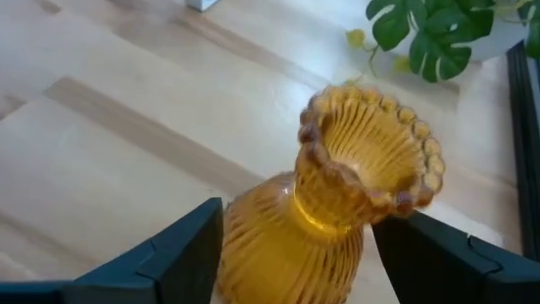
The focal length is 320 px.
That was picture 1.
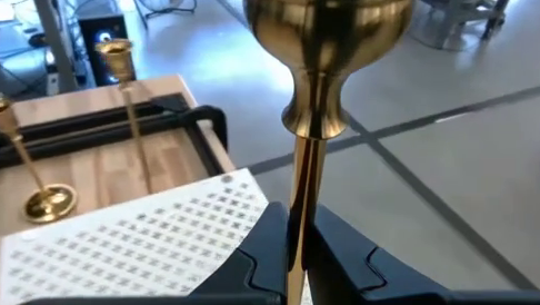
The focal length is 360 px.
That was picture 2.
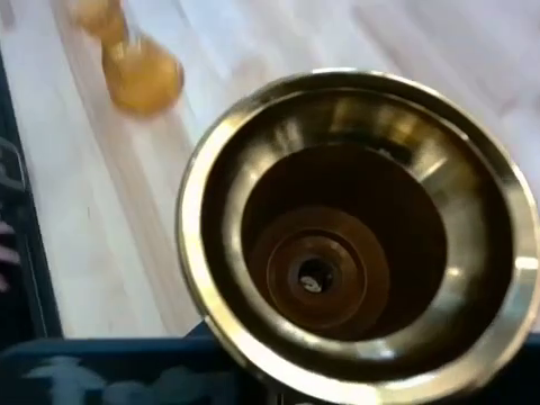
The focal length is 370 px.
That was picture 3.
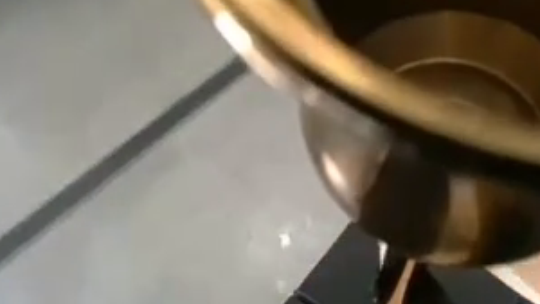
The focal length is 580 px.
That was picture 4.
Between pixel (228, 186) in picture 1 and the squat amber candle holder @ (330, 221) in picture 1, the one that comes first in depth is the squat amber candle holder @ (330, 221) in picture 1.
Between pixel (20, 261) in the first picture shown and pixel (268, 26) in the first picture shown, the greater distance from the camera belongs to pixel (268, 26) in the first picture shown.
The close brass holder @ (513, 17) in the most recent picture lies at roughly 0.087 m from the camera.
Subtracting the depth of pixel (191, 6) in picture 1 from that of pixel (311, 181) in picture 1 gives -0.154 m.
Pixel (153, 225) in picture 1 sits 0.142 m from the camera.
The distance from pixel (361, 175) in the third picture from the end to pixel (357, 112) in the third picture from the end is 0.544 m.
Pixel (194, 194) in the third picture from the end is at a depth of 0.330 m.
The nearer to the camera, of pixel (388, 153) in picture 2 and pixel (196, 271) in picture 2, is pixel (196, 271) in picture 2.
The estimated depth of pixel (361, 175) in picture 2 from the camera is 1.788 m.
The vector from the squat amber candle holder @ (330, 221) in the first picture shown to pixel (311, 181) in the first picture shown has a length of 0.015 m.
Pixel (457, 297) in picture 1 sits 0.064 m from the camera.
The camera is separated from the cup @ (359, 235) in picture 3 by 0.104 m.
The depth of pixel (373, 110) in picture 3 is 0.085 m.
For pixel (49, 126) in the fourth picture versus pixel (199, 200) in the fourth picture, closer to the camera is pixel (199, 200) in the fourth picture.
